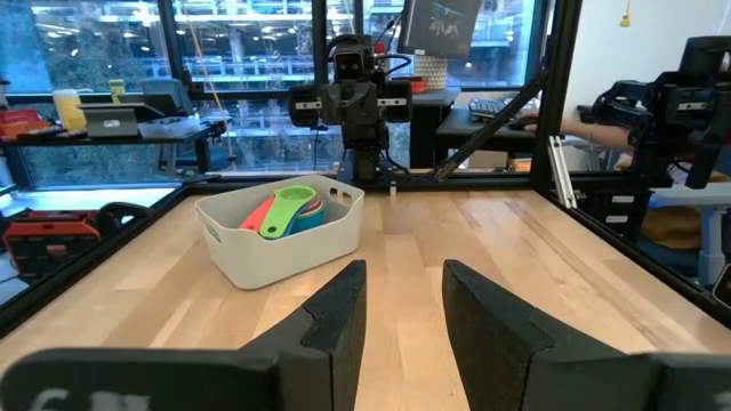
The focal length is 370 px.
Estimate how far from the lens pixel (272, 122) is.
3300 mm

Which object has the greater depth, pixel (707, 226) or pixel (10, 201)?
pixel (10, 201)

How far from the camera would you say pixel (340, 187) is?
558 mm

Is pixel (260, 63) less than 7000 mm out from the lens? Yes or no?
yes

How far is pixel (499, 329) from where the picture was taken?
69 mm

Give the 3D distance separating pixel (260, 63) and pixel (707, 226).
3137 mm

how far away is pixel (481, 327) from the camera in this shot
77 mm

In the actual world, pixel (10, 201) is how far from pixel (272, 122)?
2397 mm

